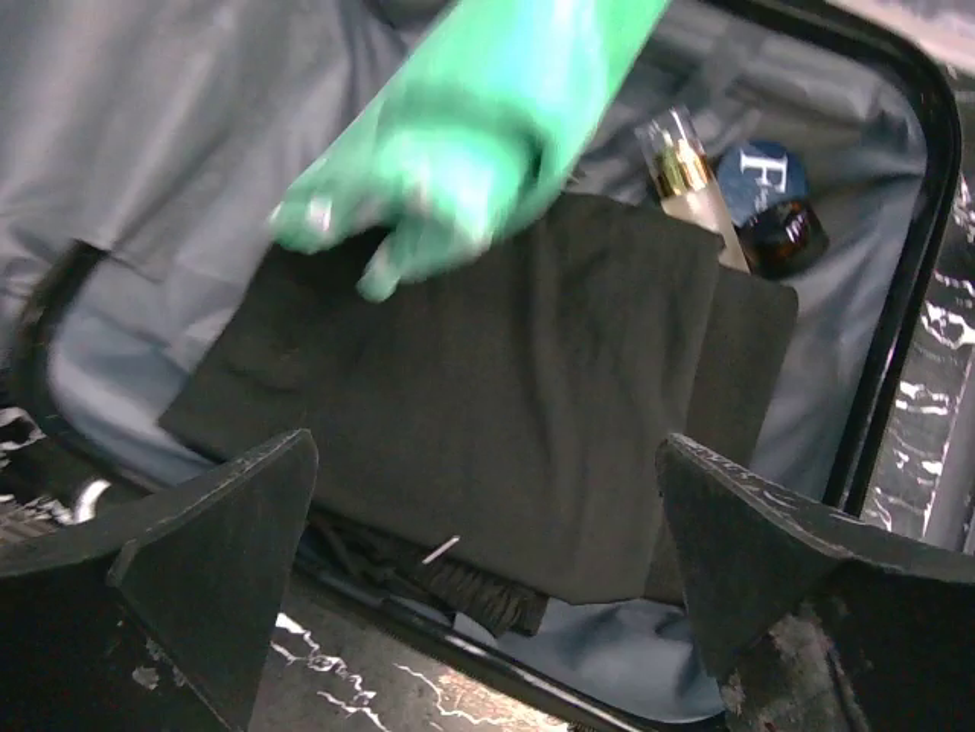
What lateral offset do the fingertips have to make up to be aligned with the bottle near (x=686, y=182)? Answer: right by 12.7 centimeters
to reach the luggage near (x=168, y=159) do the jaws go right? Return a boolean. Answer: false
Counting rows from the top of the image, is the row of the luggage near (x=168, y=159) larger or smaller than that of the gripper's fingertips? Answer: smaller
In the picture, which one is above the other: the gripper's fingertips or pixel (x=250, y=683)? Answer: the gripper's fingertips
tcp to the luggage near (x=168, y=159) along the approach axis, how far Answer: 21.7 centimeters
